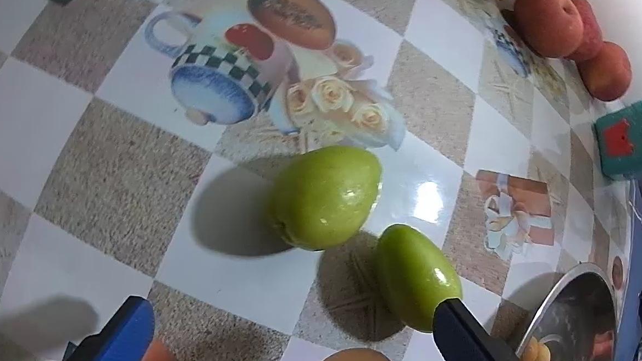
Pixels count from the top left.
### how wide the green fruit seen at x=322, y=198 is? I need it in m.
0.041 m

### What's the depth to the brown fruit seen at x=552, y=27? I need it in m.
0.203 m

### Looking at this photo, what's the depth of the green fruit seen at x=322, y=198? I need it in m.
0.124 m

